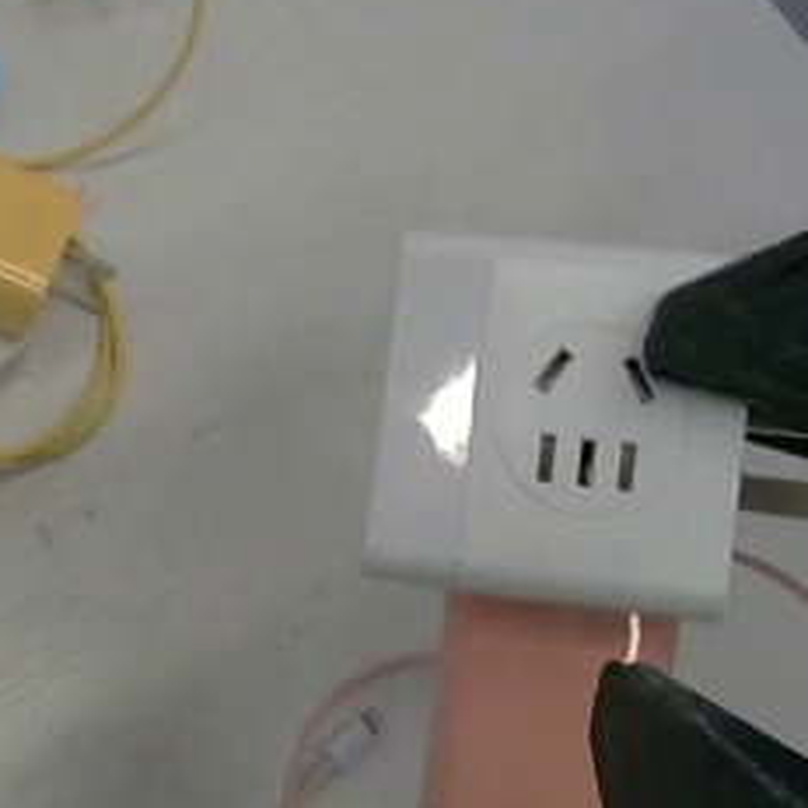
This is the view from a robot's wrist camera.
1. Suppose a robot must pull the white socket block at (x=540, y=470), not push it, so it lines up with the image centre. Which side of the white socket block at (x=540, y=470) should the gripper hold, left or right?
left
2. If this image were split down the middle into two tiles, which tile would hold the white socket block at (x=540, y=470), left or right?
right
